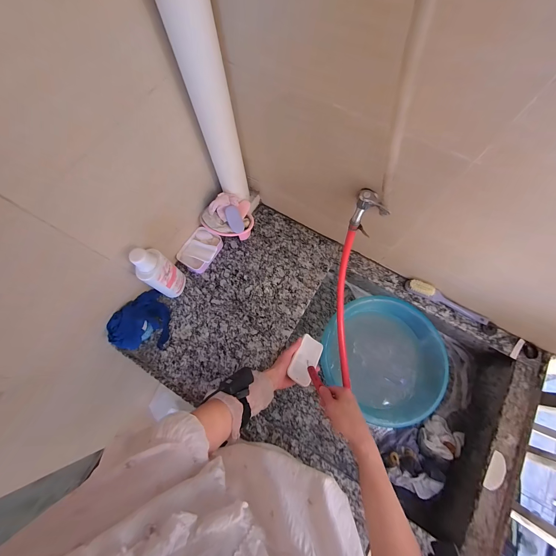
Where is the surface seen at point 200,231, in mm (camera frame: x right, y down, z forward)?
(-237, -143, 763)

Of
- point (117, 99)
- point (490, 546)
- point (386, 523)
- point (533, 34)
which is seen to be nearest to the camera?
point (533, 34)

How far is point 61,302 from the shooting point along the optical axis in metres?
0.491

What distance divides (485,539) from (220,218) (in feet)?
3.212

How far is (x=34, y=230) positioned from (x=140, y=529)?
0.434 meters

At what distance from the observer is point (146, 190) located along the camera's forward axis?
0.526 meters

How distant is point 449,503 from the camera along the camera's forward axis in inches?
26.34

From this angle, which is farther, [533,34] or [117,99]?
[117,99]

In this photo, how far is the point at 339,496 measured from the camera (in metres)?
0.386

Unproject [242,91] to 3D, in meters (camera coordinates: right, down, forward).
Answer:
(-0.071, -0.370, 0.495)

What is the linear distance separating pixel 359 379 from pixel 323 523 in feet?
1.532

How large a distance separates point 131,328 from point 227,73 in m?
0.594

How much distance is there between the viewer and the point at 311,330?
862 millimetres

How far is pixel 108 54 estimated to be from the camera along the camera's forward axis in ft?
1.194

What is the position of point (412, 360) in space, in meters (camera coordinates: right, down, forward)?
(0.417, 0.256, 0.770)

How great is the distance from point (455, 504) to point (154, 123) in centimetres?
113.0

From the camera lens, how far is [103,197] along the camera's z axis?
447 mm

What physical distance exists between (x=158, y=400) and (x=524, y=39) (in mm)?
1302

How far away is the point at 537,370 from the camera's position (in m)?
0.656

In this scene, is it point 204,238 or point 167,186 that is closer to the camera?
point 167,186

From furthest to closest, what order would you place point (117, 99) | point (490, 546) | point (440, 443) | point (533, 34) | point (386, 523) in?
point (440, 443)
point (490, 546)
point (117, 99)
point (386, 523)
point (533, 34)

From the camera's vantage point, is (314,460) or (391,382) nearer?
(314,460)

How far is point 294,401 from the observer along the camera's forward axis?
786mm
